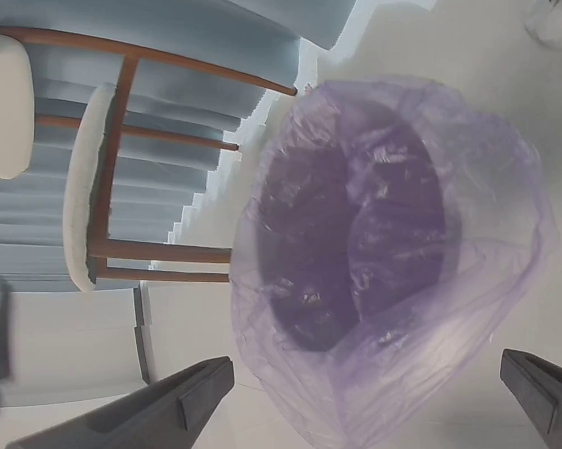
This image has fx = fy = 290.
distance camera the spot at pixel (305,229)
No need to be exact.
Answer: Approximately 0.30 m.
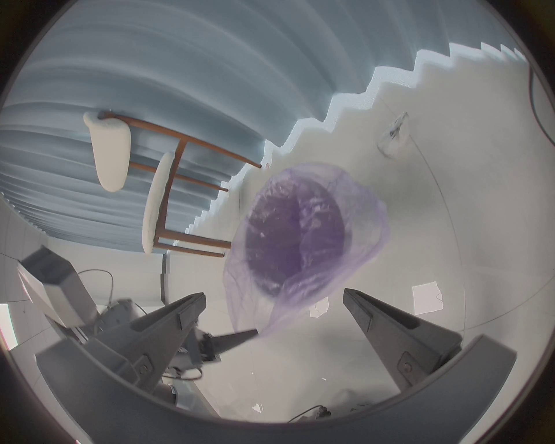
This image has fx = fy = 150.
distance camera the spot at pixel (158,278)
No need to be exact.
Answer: Approximately 2.68 m.
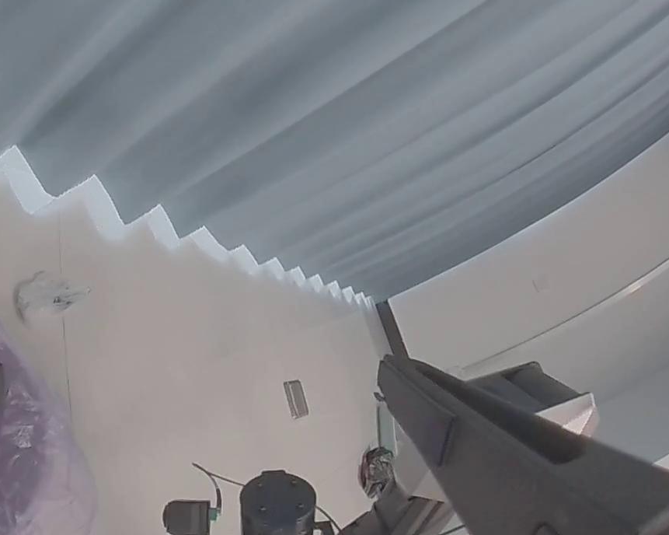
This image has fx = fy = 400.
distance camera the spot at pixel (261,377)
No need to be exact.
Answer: Approximately 1.17 m.
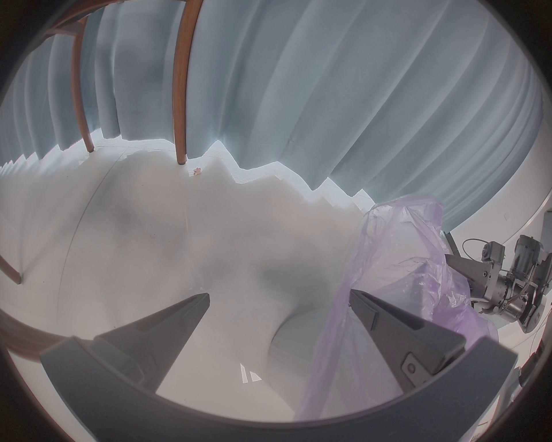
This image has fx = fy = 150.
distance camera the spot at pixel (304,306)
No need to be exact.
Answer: Approximately 0.28 m.
